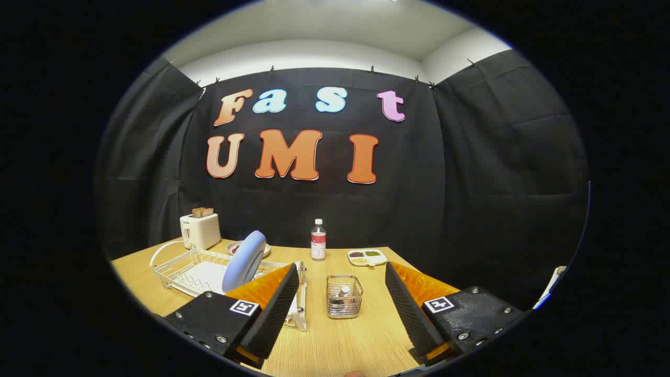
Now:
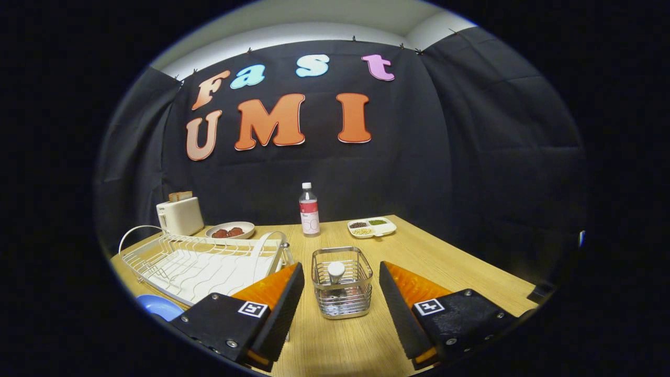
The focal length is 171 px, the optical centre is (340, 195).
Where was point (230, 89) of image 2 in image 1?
[252, 112]
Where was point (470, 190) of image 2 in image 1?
[457, 229]
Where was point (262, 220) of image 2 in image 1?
[275, 241]
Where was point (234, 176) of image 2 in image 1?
[251, 199]
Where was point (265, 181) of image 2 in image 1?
[279, 208]
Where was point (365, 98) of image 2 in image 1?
[375, 140]
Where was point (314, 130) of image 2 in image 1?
[327, 168]
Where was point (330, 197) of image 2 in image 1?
[334, 228]
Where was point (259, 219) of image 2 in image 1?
[272, 240]
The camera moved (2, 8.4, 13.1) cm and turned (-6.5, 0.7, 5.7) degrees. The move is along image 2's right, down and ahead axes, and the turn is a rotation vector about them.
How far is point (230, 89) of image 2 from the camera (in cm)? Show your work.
Same point in image 1: (252, 112)
Lens distortion: too large to triangulate
Depth by eye ≈ 63.6 cm
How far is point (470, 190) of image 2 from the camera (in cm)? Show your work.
Same point in image 1: (457, 229)
Lens distortion: too large to triangulate
Depth by eye ≈ 63.0 cm
